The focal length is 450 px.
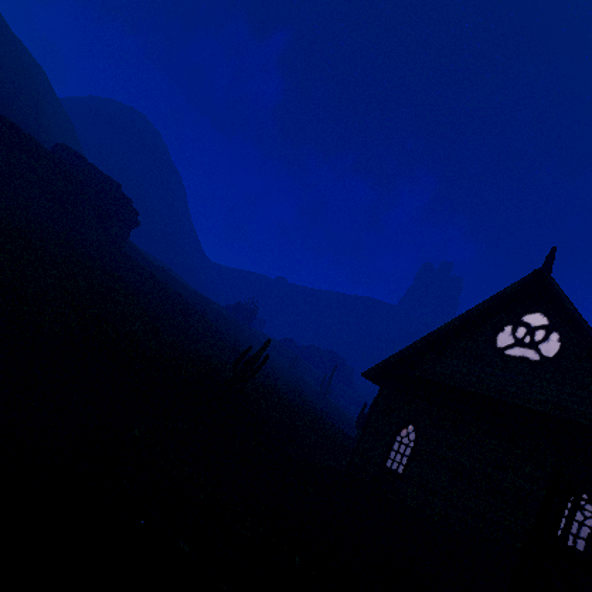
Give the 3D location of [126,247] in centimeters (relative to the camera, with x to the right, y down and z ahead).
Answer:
(-1769, -479, 4878)

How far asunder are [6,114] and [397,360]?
1994 inches

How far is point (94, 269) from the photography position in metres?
26.2

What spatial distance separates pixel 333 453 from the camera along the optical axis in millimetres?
24969

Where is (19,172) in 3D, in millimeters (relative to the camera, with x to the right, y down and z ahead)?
(-19424, -8468, 33277)

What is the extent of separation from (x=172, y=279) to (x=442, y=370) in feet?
145

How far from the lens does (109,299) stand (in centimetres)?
2303

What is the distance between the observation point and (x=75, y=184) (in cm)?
3843

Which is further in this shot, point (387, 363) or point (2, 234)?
point (2, 234)

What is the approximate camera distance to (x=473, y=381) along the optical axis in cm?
1582

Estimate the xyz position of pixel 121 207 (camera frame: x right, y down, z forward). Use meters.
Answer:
(-16.09, -7.87, 43.27)

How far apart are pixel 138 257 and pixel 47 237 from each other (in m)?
23.1

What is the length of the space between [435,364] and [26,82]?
6241cm

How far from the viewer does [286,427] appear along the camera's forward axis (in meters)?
22.5

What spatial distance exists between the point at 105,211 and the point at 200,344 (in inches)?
704

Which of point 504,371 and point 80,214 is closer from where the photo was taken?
point 504,371

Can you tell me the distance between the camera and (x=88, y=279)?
2314cm

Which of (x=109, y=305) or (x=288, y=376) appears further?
(x=288, y=376)

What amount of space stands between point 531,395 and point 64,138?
72.7 metres

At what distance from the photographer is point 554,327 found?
14701 millimetres

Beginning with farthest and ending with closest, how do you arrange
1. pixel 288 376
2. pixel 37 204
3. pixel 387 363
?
1. pixel 288 376
2. pixel 37 204
3. pixel 387 363

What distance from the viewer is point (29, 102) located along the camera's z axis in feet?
187

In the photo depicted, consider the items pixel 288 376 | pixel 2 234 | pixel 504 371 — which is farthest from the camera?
pixel 288 376
